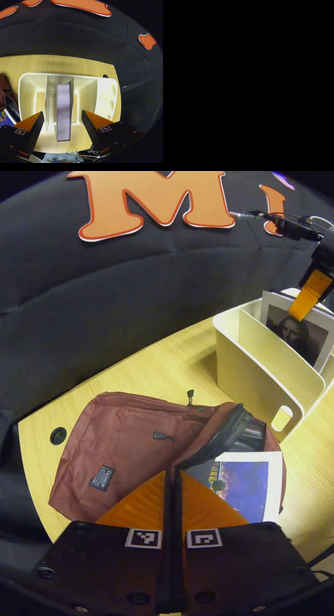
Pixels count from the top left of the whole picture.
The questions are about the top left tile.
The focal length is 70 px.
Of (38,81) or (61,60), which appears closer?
(38,81)

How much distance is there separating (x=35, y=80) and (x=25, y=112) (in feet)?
0.46

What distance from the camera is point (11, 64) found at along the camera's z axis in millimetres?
286

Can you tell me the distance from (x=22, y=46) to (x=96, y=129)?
16.89 inches

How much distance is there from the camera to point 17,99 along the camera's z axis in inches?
9.85

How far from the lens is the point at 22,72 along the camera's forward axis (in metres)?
0.31

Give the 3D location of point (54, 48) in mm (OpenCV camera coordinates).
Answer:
(-119, -190, 308)

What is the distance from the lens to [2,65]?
0.25 metres

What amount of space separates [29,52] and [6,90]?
27.5 cm

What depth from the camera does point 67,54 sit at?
0.41m

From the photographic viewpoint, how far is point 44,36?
20.4 cm

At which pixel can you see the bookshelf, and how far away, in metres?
[27, 90], 0.212 metres

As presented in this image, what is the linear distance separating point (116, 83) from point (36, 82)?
1.013 feet

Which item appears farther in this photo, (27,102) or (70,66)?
(70,66)

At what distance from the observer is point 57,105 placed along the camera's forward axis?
133 millimetres

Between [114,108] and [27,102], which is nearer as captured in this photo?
[27,102]

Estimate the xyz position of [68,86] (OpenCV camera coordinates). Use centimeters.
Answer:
(-2.7, 1.2, 15.4)

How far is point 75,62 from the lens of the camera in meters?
0.45
